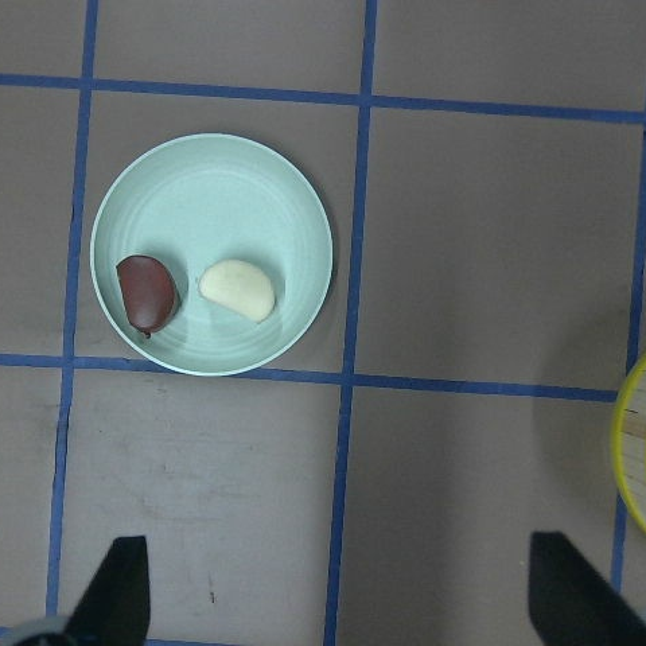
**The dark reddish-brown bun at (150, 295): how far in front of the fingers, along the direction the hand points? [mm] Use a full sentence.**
Ignoring sideways offset, the dark reddish-brown bun at (150, 295) is ahead of the fingertips along the gripper's pointing direction by 349 mm.

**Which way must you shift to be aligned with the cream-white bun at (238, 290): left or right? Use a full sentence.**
Horizontally, the cream-white bun at (238, 290) is offset from the gripper to the left.

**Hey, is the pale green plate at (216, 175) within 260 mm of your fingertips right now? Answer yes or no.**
No.

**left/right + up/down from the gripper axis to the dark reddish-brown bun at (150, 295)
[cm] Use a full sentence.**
The alignment correction needed for the dark reddish-brown bun at (150, 295) in gripper coordinates is 12.3 cm to the left and 4.5 cm up.

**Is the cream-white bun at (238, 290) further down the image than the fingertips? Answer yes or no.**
No.

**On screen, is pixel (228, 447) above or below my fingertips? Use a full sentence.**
In the photo, pixel (228, 447) is above the fingertips.

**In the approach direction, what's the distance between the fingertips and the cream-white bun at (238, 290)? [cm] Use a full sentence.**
Looking down the gripper's axis, the fingertips are behind the cream-white bun at (238, 290) by 34.6 cm.

